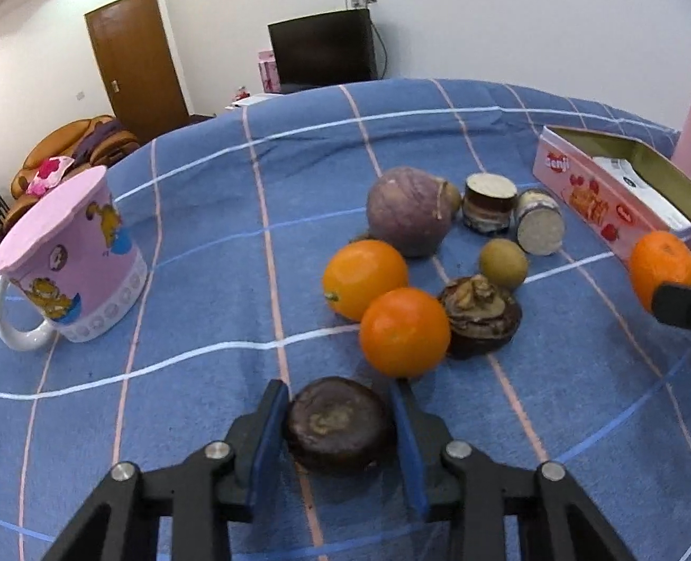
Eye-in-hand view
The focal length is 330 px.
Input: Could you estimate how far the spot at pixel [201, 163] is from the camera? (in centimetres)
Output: 23.7
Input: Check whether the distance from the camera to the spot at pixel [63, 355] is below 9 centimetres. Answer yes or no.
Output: no
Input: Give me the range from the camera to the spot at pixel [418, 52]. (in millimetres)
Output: 1177
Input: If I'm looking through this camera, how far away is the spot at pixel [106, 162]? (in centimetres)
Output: 216.1
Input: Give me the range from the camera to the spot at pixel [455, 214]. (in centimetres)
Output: 19.6
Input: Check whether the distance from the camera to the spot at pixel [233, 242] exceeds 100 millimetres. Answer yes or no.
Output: yes
